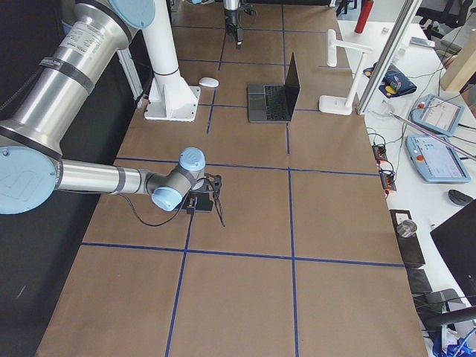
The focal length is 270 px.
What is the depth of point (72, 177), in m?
0.67
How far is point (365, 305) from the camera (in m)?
0.92
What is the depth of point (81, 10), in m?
0.54
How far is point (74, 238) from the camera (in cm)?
114.9
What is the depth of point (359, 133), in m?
1.36
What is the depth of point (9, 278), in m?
0.82
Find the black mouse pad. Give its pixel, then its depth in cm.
(195, 201), 99.3 cm
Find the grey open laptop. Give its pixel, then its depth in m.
(271, 103), 1.474 m
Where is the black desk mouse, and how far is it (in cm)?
(461, 198), 125.1 cm
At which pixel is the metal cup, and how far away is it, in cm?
(406, 228), 108.1 cm
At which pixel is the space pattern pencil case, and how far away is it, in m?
(394, 82), 1.727 m
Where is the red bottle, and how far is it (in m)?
(365, 10), 2.004 m
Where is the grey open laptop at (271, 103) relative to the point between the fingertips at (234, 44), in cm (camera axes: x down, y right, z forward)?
26.7, 19.8, 10.3
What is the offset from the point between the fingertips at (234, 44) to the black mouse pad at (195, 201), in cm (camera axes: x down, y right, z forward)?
74.5, -13.6, -37.8
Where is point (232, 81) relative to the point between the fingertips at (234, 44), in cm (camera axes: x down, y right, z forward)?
10.4, -1.6, 23.0
